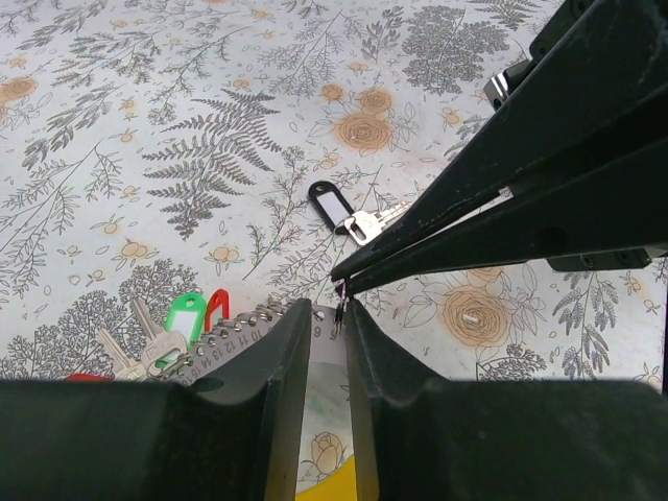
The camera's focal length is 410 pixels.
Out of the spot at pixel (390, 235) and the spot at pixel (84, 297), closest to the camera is the spot at pixel (390, 235).
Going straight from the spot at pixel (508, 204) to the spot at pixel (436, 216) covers 21 millimetres.
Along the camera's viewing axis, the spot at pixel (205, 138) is 317 millimetres out.
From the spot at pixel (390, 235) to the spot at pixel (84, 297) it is 206 millimetres.
